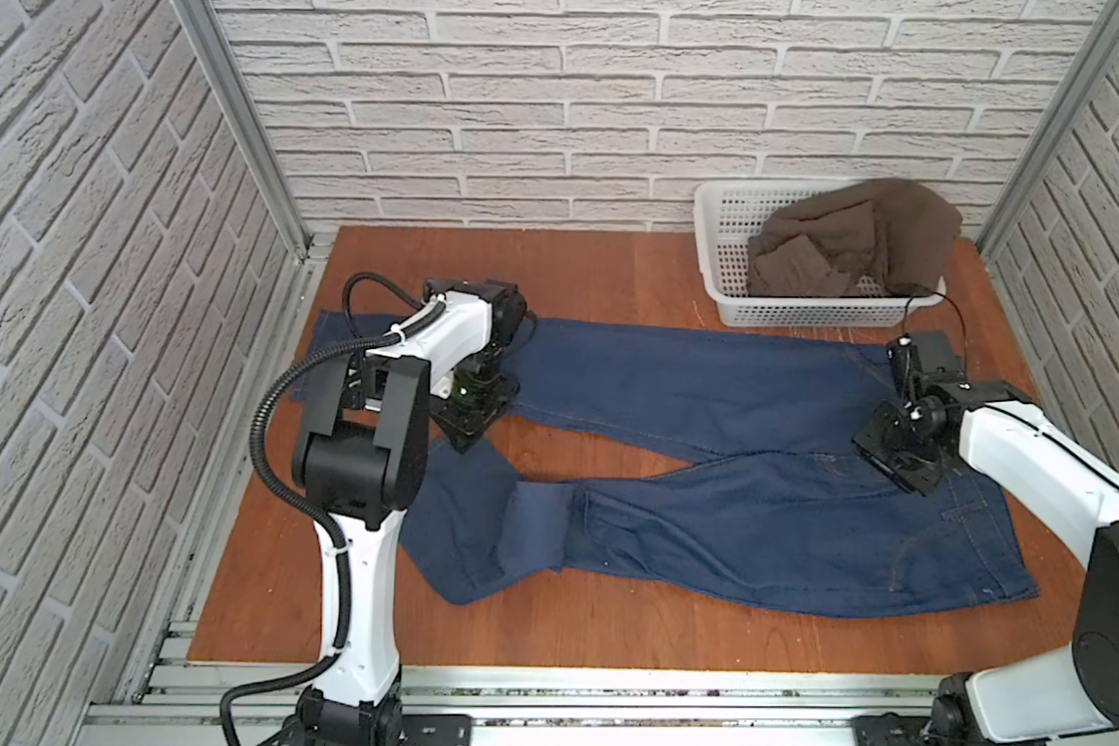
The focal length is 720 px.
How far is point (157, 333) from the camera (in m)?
0.88
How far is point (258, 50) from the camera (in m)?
1.01
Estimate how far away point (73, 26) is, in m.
0.74
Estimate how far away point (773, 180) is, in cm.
119.8
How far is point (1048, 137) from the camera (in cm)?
108.9
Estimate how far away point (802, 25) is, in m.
0.99
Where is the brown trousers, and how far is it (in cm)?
(874, 236), 113.0 cm
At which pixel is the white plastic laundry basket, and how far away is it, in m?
(729, 214), 1.231 m
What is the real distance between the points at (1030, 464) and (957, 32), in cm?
68.6
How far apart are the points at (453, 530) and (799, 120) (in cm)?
77.6
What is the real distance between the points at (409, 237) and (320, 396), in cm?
70.2
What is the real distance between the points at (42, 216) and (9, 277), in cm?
7.2
